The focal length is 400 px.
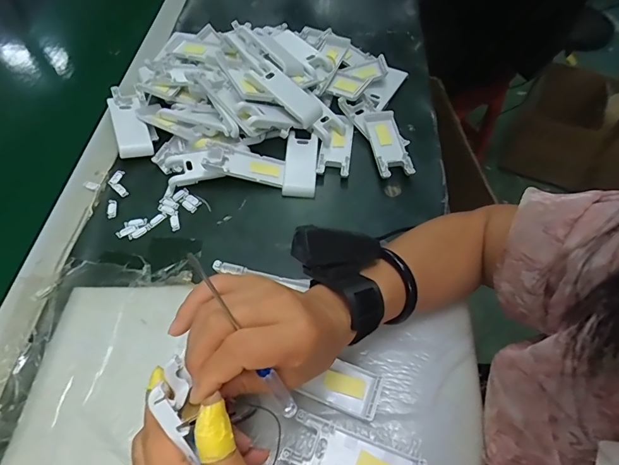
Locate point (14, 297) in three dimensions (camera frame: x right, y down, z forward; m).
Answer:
(-0.284, 0.062, 0.383)

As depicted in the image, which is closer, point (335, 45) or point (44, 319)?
point (44, 319)

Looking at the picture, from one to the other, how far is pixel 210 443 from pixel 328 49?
1.697ft

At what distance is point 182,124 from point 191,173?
80 millimetres

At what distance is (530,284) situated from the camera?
0.967 ft

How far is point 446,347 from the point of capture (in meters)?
0.37

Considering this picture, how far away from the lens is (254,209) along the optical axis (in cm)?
46.1

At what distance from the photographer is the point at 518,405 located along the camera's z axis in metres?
0.29

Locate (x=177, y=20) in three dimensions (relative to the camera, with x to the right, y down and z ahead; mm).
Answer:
(-213, -341, 640)

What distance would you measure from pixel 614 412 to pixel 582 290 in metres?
0.07

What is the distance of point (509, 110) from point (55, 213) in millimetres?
1191

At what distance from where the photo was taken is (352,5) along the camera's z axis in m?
0.76

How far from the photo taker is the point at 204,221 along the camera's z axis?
1.477 ft

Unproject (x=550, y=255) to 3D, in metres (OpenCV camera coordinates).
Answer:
(0.172, 0.016, 0.285)

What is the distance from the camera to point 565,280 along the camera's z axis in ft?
0.86

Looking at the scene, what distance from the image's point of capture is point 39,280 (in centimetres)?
39.2

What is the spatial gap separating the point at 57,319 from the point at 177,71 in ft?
1.14

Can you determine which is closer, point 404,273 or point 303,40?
point 404,273

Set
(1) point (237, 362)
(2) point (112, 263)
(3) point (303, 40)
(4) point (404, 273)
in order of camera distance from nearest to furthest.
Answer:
1. (1) point (237, 362)
2. (4) point (404, 273)
3. (2) point (112, 263)
4. (3) point (303, 40)

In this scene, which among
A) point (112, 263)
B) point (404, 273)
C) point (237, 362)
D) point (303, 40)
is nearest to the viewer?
point (237, 362)

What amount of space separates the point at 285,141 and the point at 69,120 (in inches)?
18.62

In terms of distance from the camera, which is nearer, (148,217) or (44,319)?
(44,319)

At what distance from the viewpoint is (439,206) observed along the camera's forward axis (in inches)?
18.08
